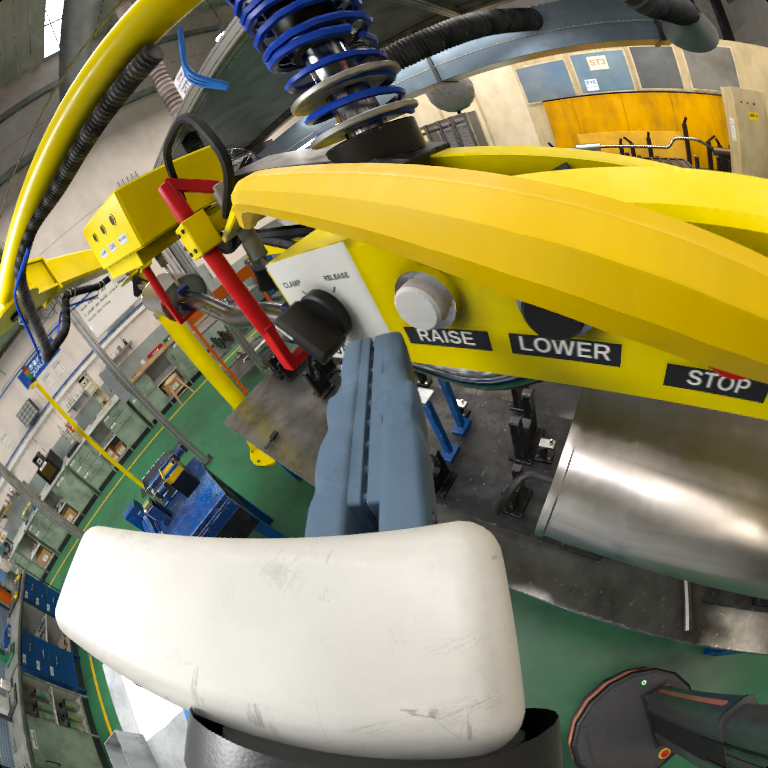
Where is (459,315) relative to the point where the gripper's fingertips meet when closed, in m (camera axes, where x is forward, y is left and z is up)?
(0.009, -0.036, 0.020)

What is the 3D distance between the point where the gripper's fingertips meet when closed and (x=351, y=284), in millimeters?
58

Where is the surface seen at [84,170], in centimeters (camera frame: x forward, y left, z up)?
(315.5, 539.1, 384.3)

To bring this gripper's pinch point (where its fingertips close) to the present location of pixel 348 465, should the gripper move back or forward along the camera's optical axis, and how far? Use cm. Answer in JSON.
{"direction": "back", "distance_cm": 5.6}

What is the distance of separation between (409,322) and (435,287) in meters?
0.022

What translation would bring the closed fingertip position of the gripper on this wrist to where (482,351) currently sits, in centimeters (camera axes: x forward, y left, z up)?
(1.7, -4.9, 0.5)

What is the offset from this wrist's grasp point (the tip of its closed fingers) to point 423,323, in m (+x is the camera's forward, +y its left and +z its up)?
(0.007, -0.019, 0.016)

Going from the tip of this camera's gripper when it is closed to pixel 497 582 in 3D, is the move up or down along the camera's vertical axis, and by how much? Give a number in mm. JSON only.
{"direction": "down", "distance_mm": 42}

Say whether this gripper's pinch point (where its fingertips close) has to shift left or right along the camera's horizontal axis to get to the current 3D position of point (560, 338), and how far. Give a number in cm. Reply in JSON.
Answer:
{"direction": "right", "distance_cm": 6.5}

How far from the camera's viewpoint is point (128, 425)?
4.308 metres

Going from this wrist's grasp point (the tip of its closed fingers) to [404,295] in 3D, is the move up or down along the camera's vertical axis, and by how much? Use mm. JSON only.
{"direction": "up", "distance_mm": 27}

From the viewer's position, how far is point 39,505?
169.7 cm

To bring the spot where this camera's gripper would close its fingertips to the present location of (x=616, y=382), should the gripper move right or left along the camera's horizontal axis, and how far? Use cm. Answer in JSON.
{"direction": "right", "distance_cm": 10.0}

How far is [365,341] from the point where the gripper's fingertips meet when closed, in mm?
12

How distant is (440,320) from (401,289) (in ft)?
0.071

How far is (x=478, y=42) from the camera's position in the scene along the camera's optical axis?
1095 mm

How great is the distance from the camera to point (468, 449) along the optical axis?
1.080 meters

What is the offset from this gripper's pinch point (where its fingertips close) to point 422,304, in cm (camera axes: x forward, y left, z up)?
(-0.1, -1.8, 2.3)

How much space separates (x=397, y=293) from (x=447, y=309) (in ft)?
0.076

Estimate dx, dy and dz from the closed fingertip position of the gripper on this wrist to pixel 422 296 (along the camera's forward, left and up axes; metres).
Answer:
(-0.005, -0.018, 0.025)
